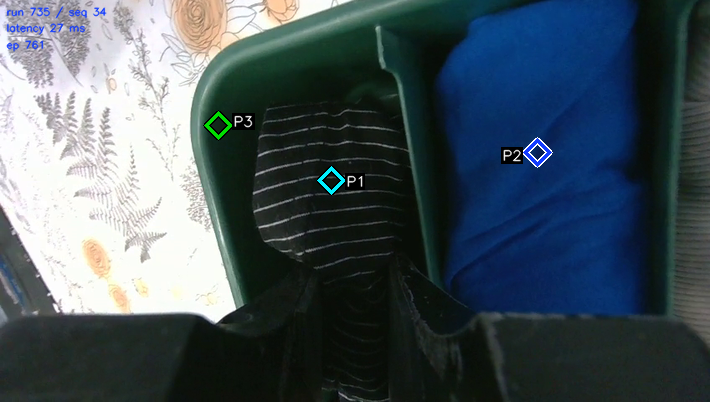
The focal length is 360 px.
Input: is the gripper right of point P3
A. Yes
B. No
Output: A.
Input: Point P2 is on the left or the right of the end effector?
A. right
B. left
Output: A.
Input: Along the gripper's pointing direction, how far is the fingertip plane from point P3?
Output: 0.7cm
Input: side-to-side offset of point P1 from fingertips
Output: 0.7cm to the left
